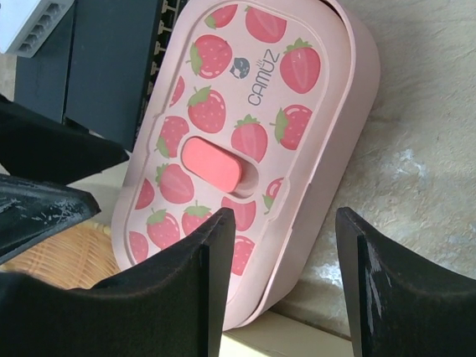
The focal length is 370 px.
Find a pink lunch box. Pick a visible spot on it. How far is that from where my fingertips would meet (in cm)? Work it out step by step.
Where the fingertips would meet: pixel (285, 225), depth ≈ 14.8 cm
Pink lunch box: pixel (264, 93), depth ≈ 17.6 cm
Forward = object depth - fingertip depth = 17.6 - 14.8 = 2.8 cm
Right of the fingertips ≈ -1.0 cm
Down from the fingertips ≈ -5.9 cm
Straight-line distance = √(forward² + right² + down²) = √(2.8² + (-1.0)² + (-5.9)²) = 6.6 cm
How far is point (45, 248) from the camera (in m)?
0.336
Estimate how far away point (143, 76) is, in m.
0.258
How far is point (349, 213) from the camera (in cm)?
13.6
